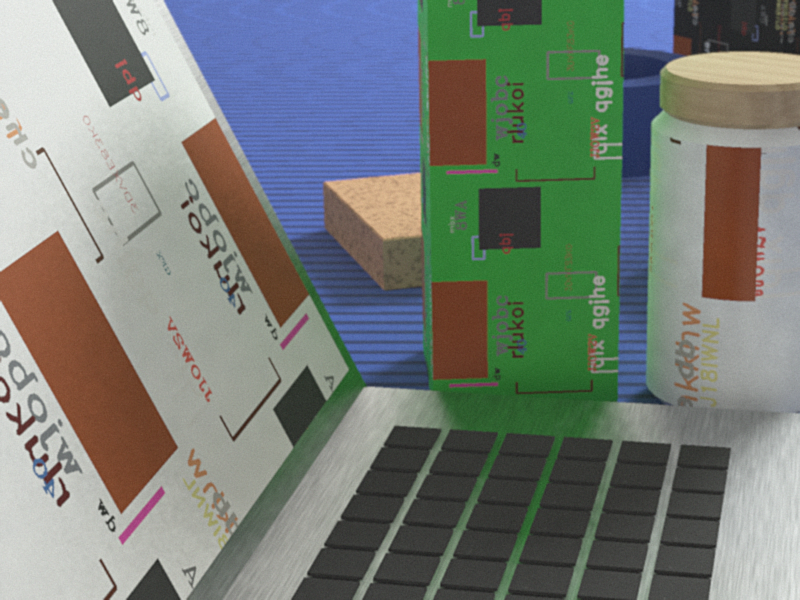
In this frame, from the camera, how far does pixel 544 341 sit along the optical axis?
0.67 meters

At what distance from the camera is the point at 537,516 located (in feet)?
1.85

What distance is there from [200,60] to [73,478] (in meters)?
0.87

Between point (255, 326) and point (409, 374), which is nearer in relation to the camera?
point (255, 326)

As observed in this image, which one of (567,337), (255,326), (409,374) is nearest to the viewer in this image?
(255,326)

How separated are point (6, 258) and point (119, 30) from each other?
139 mm

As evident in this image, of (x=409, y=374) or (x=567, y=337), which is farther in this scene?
(x=409, y=374)

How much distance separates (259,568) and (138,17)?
0.635 feet

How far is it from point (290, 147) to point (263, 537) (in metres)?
0.53

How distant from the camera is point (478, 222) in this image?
0.66 metres

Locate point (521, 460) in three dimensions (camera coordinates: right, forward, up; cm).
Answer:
(3.9, 60.4, -5.1)

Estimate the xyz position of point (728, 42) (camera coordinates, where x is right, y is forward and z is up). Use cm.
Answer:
(18.7, 108.2, 14.7)

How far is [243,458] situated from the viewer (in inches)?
22.18

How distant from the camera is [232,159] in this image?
2.115 ft

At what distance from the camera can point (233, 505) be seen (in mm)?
546

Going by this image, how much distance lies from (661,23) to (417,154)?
17.05 inches

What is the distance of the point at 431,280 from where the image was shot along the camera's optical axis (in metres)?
0.66

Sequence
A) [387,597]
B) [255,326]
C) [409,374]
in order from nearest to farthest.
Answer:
[387,597] < [255,326] < [409,374]

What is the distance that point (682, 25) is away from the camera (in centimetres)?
111.5

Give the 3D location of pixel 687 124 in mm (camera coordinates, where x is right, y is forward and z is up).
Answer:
(97, 638, 59)

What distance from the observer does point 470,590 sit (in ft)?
1.71

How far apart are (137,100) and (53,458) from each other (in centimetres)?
16.2
